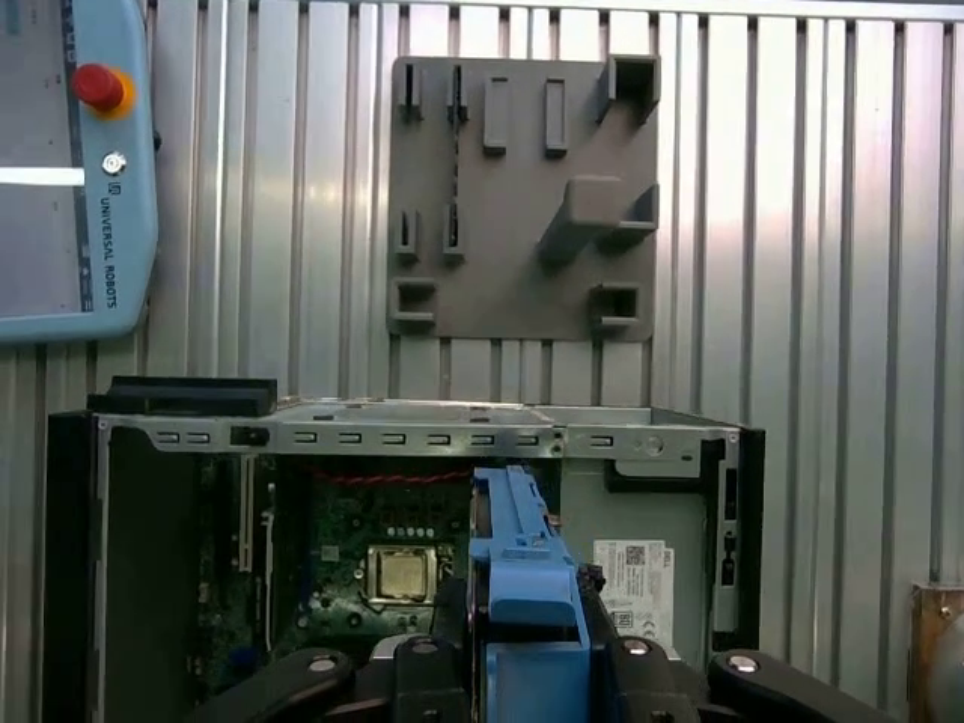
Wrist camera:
If each were laid down on its own shelf, which would need the longer shelf, the grey holder plate at x=523, y=195 or the red button at x=95, y=83? the grey holder plate
If the robot must push one through a tight opening, which is the riskier choice, the red button at x=95, y=83 or the grey holder plate at x=523, y=195? the grey holder plate
